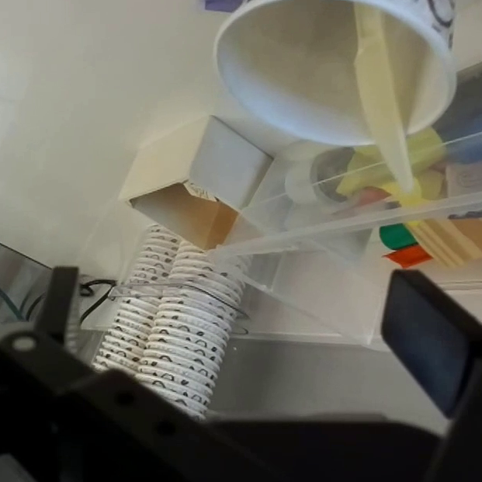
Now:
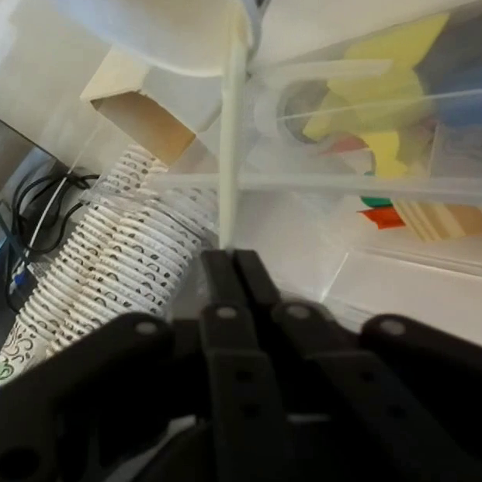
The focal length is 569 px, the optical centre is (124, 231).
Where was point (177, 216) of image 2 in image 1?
[213, 293]
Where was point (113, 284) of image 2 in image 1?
[168, 365]
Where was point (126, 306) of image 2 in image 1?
[184, 385]
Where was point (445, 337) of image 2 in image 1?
on the gripper
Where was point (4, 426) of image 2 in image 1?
on the gripper
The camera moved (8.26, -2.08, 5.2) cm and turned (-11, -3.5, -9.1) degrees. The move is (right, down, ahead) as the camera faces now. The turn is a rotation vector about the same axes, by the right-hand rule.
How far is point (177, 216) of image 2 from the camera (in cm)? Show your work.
Same point in image 1: (213, 293)
Lens distortion: small
With the camera's turn undone = (213, 293) rotated by (11, 3.5, 9.1) degrees = (246, 200)
Shift in x = 246 − 177 = 69 px
Pixels from centre = 246 − 124 = 122 px
Depth = (focal length × move right − pixels from centre × move ahead) ÷ shift = (569 × 8.26 − 122 × 5.2) ÷ 69 = (4699.94 − 634.4) ÷ 69 = 4065.54 ÷ 69 = 58.9 cm
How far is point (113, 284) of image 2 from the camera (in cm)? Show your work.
Same point in image 1: (168, 365)
Lens distortion: small
With the camera's turn undone = (168, 365) rotated by (11, 3.5, 9.1) degrees = (189, 262)
Shift in x = 189 − 113 = 76 px
Pixels from centre = 189 − 124 = 65 px
Depth = (focal length × move right − pixels from centre × move ahead) ÷ shift = (569 × 8.26 − 65 × 5.2) ÷ 76 = (4699.94 − 338) ÷ 76 = 4361.94 ÷ 76 = 57.4 cm
